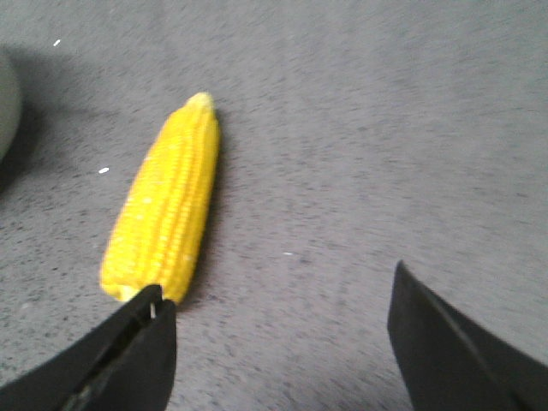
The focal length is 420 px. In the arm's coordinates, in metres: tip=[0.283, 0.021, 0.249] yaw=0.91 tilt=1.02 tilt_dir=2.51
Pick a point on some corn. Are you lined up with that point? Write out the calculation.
Corn: pixel (152, 248)
Going straight down, the gripper lands: below the image
Gap right in the image ≈ -0.076 m
Gap up in the image ≈ 0.079 m
Image right, in the arm's axes = (cos(yaw), sin(yaw)) = (cos(0.91), sin(0.91)) = (0.614, 0.790)
Image up, in the arm's axes = (-sin(yaw), cos(yaw)) = (-0.790, 0.614)
Move = gap right × image right + gap up × image up = -0.076 × (0.614, 0.790) + 0.079 × (-0.790, 0.614) = (-0.109, -0.012) m
New position = tip + move = (0.283, 0.021) + (-0.109, -0.012) = (0.174, 0.009) m
Length of the move = √((-0.109)² + (-0.012)²) = 0.110 m
Lined up (within 0.02 m)? 0.110 ≥ 0.02, so no
